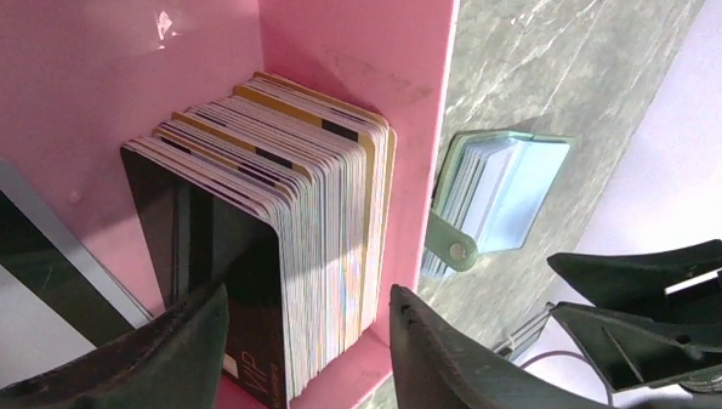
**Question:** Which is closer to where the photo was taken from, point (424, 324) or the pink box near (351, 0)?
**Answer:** point (424, 324)

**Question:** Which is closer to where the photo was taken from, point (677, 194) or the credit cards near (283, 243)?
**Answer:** credit cards near (283, 243)

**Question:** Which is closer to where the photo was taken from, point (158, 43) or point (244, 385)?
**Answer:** point (158, 43)

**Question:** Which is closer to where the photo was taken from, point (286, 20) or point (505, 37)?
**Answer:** point (286, 20)

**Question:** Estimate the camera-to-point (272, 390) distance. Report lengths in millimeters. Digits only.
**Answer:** 167

